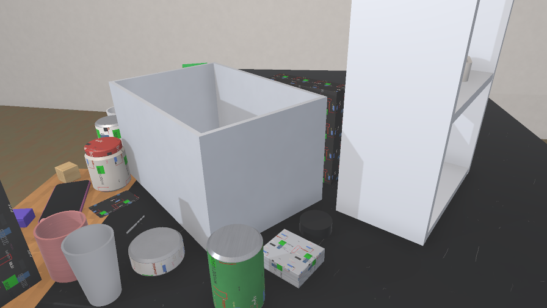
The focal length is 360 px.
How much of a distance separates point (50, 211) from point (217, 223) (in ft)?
1.226

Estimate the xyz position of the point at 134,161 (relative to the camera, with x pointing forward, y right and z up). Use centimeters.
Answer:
(79.4, -30.7, -1.5)

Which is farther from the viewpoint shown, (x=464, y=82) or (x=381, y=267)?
(x=464, y=82)

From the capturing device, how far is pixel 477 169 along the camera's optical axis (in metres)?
0.845

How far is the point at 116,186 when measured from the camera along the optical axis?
2.552ft

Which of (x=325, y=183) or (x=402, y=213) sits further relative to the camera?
(x=325, y=183)

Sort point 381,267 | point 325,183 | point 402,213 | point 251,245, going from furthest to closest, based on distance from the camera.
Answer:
point 325,183 > point 402,213 > point 381,267 > point 251,245

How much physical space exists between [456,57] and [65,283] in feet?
2.150

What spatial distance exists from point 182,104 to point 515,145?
0.871 meters

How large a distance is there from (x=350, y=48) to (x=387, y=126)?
13.6cm

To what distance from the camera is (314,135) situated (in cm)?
66.0

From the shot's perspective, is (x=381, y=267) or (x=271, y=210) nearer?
(x=381, y=267)

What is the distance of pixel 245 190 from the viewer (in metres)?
0.593

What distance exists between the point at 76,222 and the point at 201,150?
10.24 inches

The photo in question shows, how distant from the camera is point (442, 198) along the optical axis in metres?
0.713

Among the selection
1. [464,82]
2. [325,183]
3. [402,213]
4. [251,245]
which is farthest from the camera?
[325,183]

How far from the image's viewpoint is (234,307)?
0.478 meters

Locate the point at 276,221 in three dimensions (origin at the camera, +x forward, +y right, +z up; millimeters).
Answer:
(673, 6, -126)

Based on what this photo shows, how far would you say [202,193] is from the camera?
1.803 feet

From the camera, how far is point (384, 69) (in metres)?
0.545

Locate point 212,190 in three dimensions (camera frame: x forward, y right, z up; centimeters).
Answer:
(54.7, -9.2, -5.6)

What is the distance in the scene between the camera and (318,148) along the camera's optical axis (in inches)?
26.76

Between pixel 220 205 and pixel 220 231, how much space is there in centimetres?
8.5
